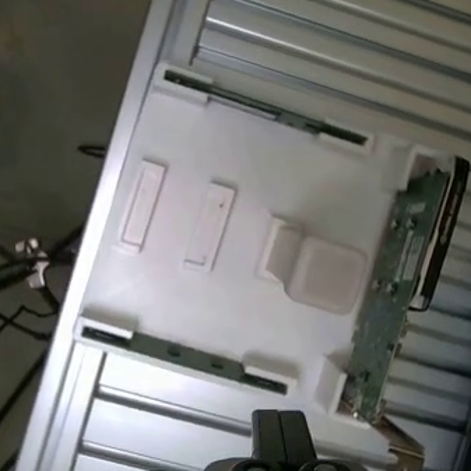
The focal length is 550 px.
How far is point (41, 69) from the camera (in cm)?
118.6
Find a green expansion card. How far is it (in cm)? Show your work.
Position in the image: (424, 214)
Edges: (357, 415), (439, 171)
Size in the image = sqrt((439 - 357)**2 + (415 - 171)**2) = 257 px
Real size ~ 14.8 cm
Depth = focal length * real size / size in the image = 550 * 14.8 / 257 = 31.7 cm
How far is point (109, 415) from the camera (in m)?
0.372
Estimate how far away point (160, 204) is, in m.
0.362
